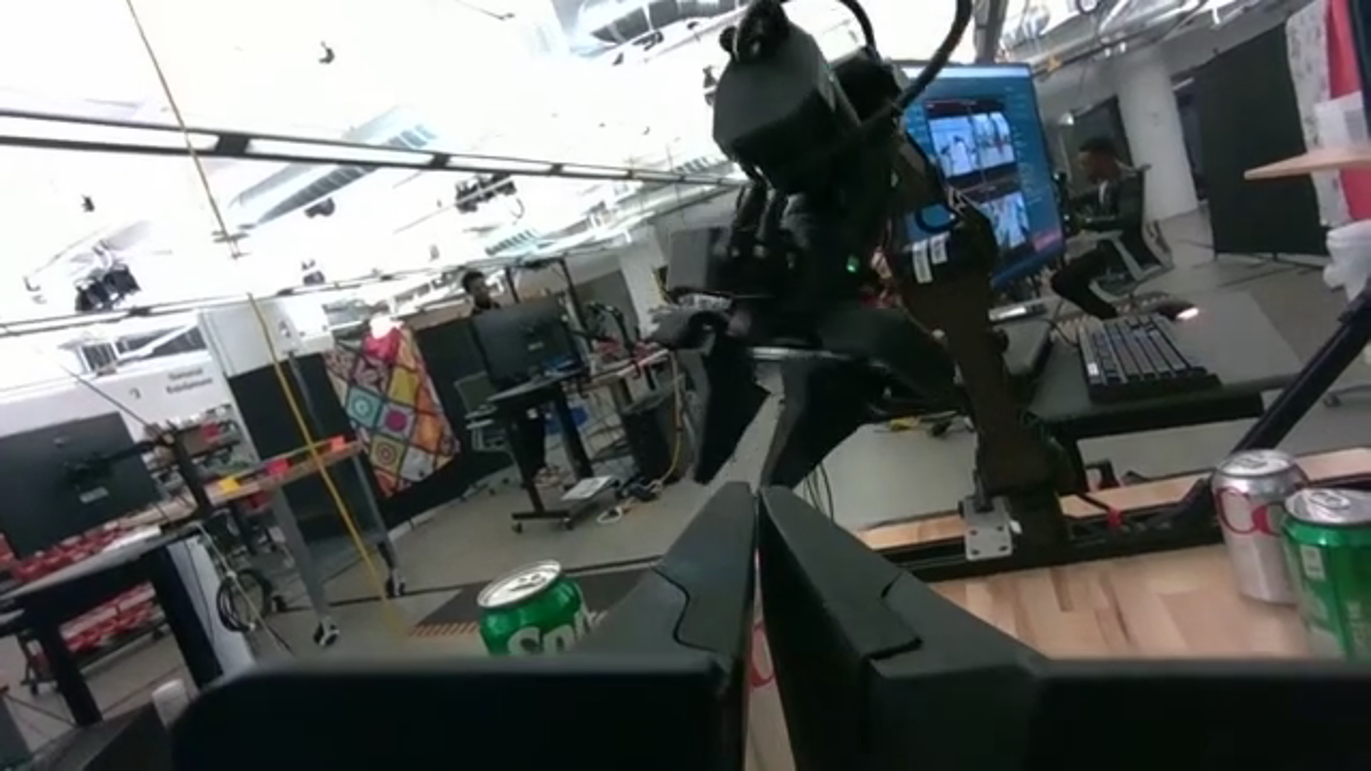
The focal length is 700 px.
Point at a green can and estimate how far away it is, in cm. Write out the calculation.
Position in the image: (536, 620)
Endpoints: (481, 630), (581, 596)
Span in the image = √((581 - 481)² + (630 - 596)²) = 106 px
Physical span ≈ 6.2 cm
Depth = focal length · physical span / span in the image = 700 · 6.2 / 106 = 40.9 cm
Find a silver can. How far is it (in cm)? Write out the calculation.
Position in the image: (1258, 478)
Endpoints: (1258, 450), (1258, 598)
Span in the image = 598 - 450 = 148 px
Physical span ≈ 13.0 cm
Depth = focal length · physical span / span in the image = 700 · 13.0 / 148 = 61.5 cm
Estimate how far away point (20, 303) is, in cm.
415.0
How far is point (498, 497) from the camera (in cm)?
547.9
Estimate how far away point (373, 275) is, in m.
5.17
